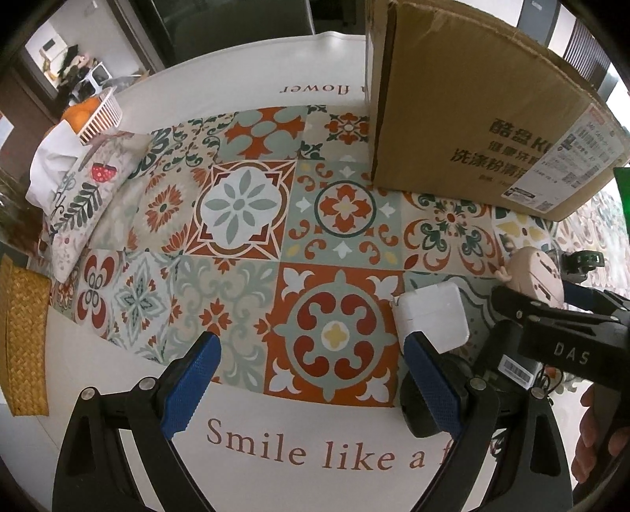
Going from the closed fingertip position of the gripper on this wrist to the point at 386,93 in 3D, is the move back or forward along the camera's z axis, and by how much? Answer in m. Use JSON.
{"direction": "back", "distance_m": 0.027}

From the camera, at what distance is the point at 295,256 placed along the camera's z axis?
0.18 m

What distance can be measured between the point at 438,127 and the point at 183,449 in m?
0.31

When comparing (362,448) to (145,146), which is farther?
(145,146)

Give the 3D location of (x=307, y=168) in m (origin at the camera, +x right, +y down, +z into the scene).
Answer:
(-0.005, -0.091, 0.209)

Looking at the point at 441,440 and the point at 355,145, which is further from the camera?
the point at 355,145

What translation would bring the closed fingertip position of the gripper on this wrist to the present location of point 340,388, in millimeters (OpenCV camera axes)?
(20, 49, 24)

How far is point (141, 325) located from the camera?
0.18 m

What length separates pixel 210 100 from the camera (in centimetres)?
27.1

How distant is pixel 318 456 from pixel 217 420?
0.273ft

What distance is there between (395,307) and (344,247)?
0.06 m

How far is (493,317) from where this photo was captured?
0.15 meters

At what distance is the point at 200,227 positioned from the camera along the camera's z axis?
203 millimetres

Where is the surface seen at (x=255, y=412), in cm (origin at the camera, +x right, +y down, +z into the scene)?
(-4.2, 10.7, 15.4)

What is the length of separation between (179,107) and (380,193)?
1.121 feet

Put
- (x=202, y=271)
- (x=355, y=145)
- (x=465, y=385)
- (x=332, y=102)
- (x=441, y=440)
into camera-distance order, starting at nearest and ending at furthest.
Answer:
(x=465, y=385) < (x=441, y=440) < (x=202, y=271) < (x=355, y=145) < (x=332, y=102)

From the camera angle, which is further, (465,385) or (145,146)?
(145,146)

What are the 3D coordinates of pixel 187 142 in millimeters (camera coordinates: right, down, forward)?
(-156, -157, 245)

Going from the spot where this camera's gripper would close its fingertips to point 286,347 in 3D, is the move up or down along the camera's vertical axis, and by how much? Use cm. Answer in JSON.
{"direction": "down", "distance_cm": 2.2}

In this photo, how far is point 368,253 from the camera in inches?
7.08

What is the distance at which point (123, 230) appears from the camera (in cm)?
21.7

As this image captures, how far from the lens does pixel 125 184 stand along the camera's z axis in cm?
24.2

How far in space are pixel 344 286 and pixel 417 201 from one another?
97 millimetres

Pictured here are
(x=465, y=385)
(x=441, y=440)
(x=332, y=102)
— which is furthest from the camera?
(x=332, y=102)

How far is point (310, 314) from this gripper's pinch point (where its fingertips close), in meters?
0.04

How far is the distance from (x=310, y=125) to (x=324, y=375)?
9.33 inches

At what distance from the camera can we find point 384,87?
100 mm
